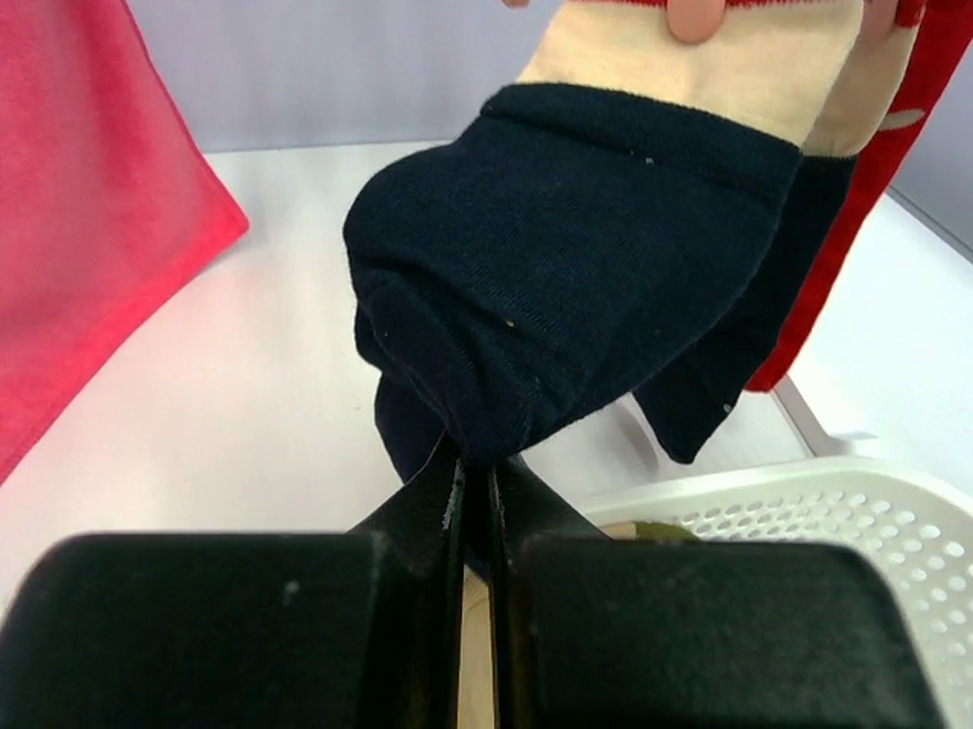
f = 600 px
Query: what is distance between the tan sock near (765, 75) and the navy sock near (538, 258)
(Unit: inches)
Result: 2.8 inches
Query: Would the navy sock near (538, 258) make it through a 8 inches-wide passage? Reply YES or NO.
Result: YES
